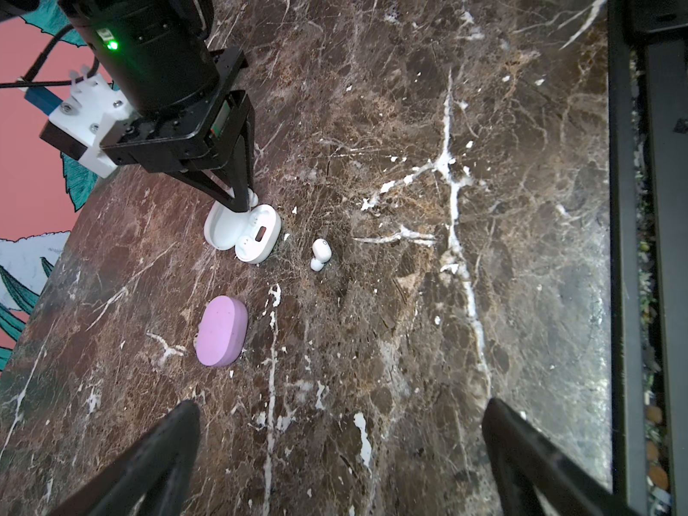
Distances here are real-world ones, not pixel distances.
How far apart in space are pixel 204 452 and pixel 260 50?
48.5 cm

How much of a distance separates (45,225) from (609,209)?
75.0cm

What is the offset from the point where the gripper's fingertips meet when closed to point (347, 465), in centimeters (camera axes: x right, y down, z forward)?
(0.5, 9.2, 11.8)

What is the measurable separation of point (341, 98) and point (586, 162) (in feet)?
0.786

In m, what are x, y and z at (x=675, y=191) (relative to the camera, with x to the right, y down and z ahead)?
(0.209, -0.039, 0.187)

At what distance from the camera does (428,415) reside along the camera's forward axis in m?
0.204

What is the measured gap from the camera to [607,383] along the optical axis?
17.3 centimetres

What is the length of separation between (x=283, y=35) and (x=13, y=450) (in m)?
0.632

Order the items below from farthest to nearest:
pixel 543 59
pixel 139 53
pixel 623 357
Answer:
pixel 543 59
pixel 623 357
pixel 139 53

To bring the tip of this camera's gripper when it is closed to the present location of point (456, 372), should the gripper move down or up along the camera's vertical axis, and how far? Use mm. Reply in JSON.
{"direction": "down", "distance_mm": 26}

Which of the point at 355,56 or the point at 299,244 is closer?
the point at 299,244

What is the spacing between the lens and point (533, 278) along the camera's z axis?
0.203 meters

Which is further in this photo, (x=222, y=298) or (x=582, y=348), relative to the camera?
(x=222, y=298)

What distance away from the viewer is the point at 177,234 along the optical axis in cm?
37.1

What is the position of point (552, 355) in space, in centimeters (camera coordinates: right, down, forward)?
(13.1, 5.7, 18.7)

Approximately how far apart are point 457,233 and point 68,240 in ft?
2.005

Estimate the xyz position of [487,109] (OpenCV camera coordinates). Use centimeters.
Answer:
(12.6, -12.3, 25.4)

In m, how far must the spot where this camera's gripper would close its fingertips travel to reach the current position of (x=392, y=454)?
0.139

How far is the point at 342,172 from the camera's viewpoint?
0.971 feet

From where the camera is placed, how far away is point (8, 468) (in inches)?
14.11

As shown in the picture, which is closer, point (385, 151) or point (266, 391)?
point (266, 391)

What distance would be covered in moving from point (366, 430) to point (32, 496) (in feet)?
1.337

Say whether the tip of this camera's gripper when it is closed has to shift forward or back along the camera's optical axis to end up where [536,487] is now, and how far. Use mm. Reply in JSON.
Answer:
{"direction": "back", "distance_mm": 21}

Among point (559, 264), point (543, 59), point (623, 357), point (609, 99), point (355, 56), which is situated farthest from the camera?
point (355, 56)

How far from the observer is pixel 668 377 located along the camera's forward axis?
6.48 inches

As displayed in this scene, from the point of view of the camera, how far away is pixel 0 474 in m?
0.360

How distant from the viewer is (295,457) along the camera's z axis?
229 millimetres
